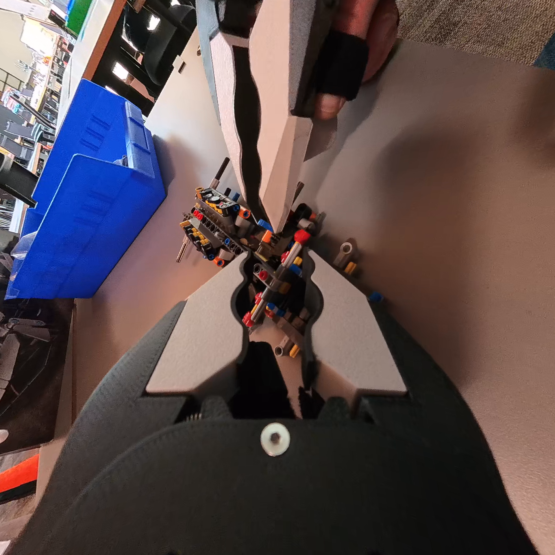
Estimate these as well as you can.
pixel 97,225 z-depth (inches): 12.4
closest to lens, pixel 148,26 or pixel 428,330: pixel 428,330
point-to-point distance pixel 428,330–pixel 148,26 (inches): 103.8
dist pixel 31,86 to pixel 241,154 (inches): 274.7
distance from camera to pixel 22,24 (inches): 156.8
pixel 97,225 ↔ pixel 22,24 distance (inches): 274.2
